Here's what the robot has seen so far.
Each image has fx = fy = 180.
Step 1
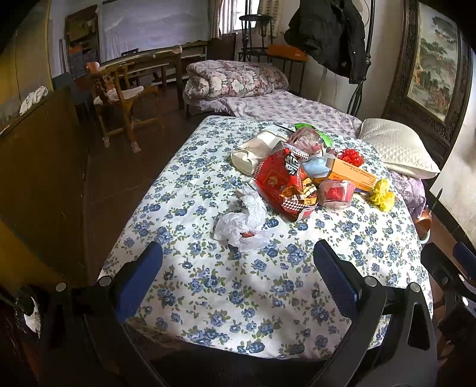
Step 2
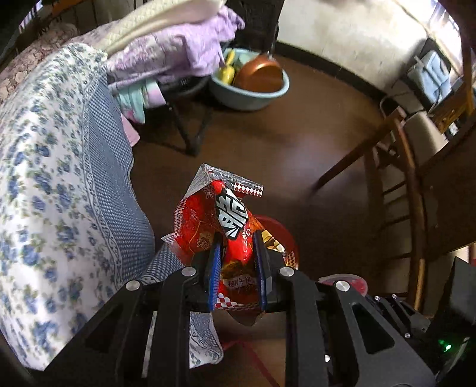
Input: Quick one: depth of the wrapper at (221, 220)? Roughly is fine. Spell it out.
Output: Ten centimetres
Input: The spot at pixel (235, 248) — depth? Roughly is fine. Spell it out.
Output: Ten centimetres
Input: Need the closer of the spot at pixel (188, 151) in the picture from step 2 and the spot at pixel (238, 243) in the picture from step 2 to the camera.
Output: The spot at pixel (238, 243) in the picture from step 2
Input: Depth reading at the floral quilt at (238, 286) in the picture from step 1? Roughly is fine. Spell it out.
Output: Seventeen centimetres
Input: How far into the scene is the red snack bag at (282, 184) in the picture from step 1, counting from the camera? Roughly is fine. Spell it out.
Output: Twenty-four centimetres
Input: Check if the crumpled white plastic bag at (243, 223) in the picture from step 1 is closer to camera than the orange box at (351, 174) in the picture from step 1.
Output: Yes
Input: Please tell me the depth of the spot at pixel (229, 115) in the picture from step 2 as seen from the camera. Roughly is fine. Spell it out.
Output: Seventy-four centimetres
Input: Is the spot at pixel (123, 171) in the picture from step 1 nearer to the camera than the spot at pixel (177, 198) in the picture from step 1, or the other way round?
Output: The spot at pixel (177, 198) in the picture from step 1
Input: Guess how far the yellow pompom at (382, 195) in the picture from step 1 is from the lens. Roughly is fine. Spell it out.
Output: Twenty-four centimetres
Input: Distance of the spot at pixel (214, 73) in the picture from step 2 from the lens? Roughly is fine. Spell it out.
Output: Sixty-three centimetres
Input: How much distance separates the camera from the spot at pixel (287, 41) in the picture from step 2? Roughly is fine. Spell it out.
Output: Ninety-two centimetres
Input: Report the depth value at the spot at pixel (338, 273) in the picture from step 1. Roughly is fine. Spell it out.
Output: Seven centimetres
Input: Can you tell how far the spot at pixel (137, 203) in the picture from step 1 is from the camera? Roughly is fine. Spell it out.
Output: Ninety-one centimetres
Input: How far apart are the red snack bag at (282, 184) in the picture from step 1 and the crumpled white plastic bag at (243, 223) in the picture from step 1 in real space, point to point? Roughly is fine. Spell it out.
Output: Nine centimetres
